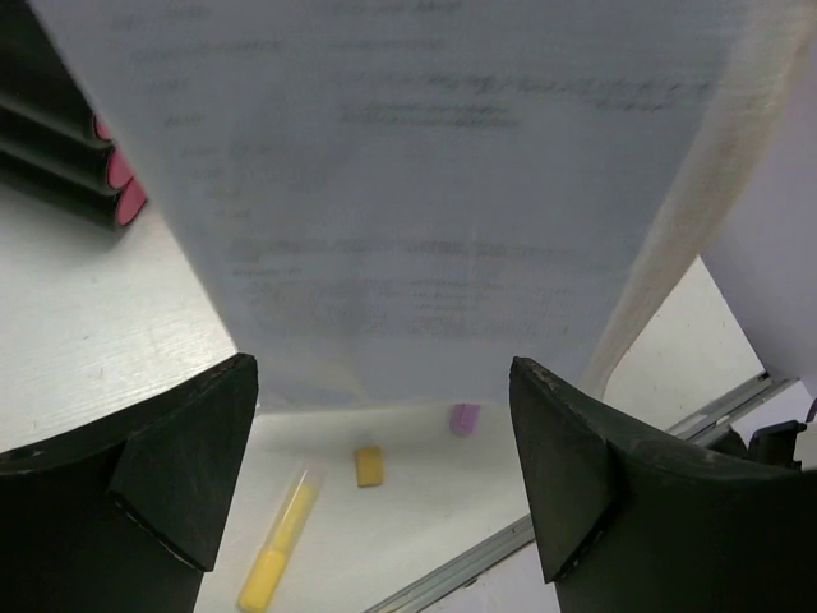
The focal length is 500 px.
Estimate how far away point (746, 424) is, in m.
0.659
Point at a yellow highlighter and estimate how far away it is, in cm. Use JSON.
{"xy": [273, 556], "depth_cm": 39.6}
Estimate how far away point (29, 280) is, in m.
0.411
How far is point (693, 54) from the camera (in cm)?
15.1
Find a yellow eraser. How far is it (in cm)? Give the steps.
Position in the image: (370, 456)
Opposite edges: (367, 448), (371, 485)
Size in pixels = √((371 - 367)² + (485 - 448)²) = 37 px
Real size ≈ 3.2 cm
Distance from the camera = focal length × real size / size in pixels = 500 × 3.2 / 37 = 43.2 cm
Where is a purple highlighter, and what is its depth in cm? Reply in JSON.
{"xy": [464, 414], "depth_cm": 50.2}
